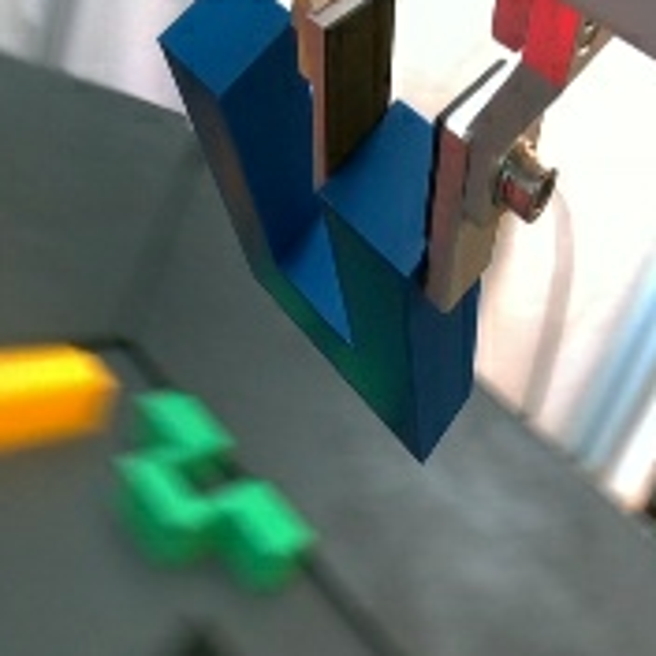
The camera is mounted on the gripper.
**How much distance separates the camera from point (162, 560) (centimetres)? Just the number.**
42.9

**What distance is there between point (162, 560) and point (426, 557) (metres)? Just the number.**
0.212

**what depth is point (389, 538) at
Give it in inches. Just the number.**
19.6

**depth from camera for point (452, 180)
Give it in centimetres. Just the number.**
10.9

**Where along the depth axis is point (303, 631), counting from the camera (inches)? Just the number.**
17.4

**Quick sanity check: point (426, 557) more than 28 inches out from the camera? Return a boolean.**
false

